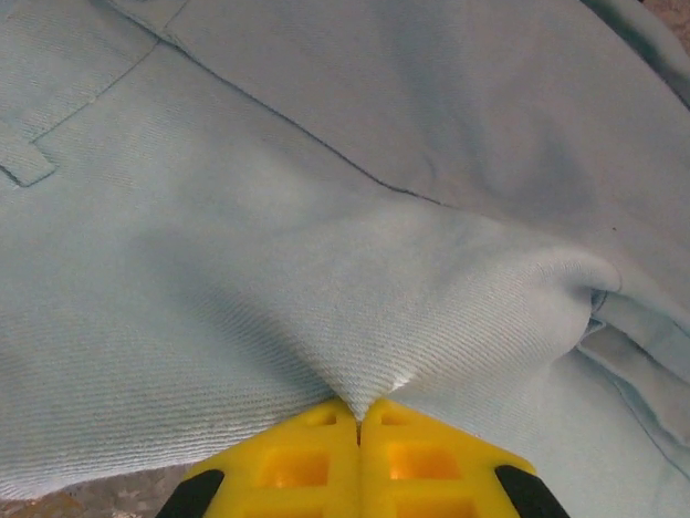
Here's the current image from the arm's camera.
**Question:** Find the distance between the spot at pixel x=21, y=189 and the camera. In inches, please.
**Answer:** 6.4

**Question:** Find the distance between the spot at pixel x=186, y=183 and the camera. In inches, please.
**Answer:** 6.9

**Question:** Find the distance between the spot at pixel x=661, y=113 and the camera. In inches, please.
**Answer:** 11.5

**Question:** Find the distance between the spot at pixel x=634, y=364 and the camera. In inches, please.
**Answer:** 10.1

**Question:** Find the distance between the spot at pixel x=501, y=458 and the camera. In inches, please.
**Answer:** 2.5

**Question:** Find the distance between the spot at pixel x=79, y=164 and the camera. In inches, please.
**Answer:** 6.8

